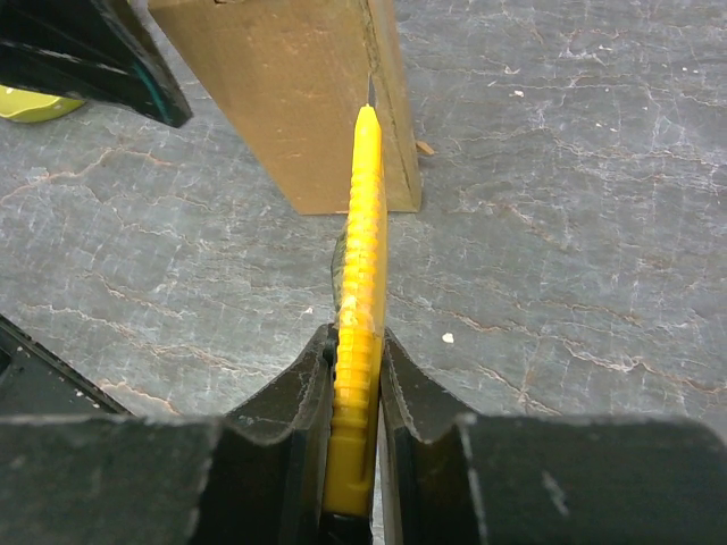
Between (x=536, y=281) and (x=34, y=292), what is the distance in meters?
0.402

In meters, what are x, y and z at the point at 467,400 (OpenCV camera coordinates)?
(0.065, 0.078, 0.272)

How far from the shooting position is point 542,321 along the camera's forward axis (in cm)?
28.0

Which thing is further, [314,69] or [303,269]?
[303,269]

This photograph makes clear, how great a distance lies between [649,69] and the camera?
1.086ft

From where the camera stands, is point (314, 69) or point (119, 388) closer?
point (314, 69)

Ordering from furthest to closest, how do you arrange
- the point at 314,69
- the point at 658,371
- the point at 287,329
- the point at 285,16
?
the point at 287,329, the point at 658,371, the point at 314,69, the point at 285,16

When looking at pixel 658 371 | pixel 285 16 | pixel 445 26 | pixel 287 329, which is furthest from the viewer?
pixel 445 26

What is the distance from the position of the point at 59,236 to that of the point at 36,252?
2.4 cm

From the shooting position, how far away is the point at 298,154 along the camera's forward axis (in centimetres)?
27.6

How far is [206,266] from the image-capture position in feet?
1.141

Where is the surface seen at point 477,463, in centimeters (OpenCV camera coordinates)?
(0.9, 1.4, 3.3)

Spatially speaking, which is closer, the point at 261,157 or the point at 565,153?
the point at 261,157

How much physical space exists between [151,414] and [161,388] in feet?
0.061

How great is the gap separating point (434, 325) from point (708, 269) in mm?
171

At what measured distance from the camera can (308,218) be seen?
344 mm

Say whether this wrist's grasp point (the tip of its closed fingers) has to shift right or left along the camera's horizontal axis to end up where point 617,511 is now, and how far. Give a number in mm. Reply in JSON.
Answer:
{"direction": "right", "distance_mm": 19}

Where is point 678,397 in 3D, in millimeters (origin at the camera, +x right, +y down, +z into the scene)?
(180, 71, 249)

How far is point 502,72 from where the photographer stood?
14.07 inches

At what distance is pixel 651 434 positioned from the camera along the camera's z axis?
0.034 m

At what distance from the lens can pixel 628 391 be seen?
0.256 meters

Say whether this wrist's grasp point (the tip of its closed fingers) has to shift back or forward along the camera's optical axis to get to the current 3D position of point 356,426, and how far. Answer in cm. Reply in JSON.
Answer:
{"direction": "back", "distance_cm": 5.8}

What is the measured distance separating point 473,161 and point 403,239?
0.263 feet

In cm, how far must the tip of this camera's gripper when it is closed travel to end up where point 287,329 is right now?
17.3

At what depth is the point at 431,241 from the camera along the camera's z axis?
31.6 cm

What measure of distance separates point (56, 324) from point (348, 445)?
0.364 meters

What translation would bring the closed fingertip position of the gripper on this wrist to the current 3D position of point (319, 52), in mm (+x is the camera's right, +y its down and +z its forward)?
(-17, -122, 53)
